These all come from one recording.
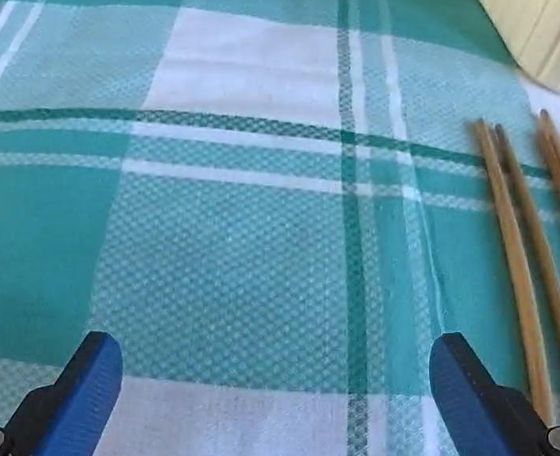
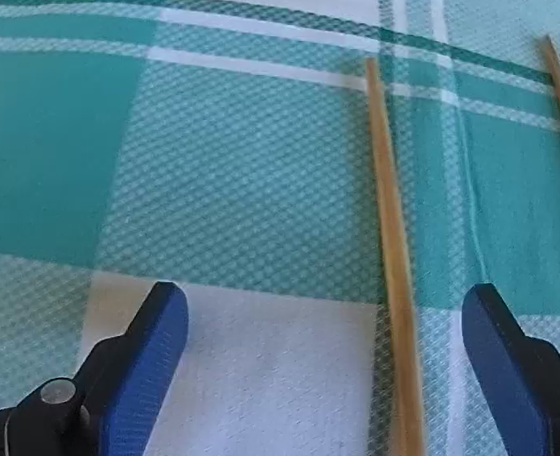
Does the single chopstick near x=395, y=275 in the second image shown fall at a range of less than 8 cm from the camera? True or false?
false

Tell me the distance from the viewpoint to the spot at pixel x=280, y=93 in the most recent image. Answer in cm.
15.5 cm

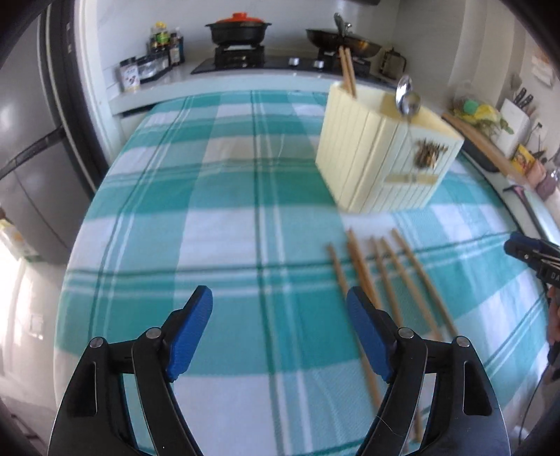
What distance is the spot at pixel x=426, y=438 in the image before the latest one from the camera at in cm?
12.2 cm

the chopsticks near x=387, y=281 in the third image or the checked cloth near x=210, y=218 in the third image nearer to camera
the chopsticks

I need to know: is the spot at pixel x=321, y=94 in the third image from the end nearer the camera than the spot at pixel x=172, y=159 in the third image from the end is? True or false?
false

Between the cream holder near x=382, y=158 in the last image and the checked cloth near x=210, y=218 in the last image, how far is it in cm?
19.0 cm

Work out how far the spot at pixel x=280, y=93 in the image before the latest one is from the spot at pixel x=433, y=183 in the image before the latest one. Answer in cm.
5.6 cm

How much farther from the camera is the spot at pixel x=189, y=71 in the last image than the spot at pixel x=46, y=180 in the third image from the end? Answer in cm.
36.9 cm

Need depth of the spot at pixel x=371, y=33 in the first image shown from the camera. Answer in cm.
22.7 cm

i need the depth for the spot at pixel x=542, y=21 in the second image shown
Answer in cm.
18.4 cm

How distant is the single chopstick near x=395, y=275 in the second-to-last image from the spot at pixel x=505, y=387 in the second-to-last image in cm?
5.3 cm

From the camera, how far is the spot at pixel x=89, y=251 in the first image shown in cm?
14.7 cm

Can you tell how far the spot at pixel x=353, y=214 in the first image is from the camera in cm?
16.6 cm

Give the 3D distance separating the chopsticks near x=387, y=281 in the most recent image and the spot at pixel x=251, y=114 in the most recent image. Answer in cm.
40.1 cm

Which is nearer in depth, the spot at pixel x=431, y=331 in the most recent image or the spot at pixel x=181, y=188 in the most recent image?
the spot at pixel x=431, y=331 in the most recent image

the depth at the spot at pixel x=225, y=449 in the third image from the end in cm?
12.1 cm

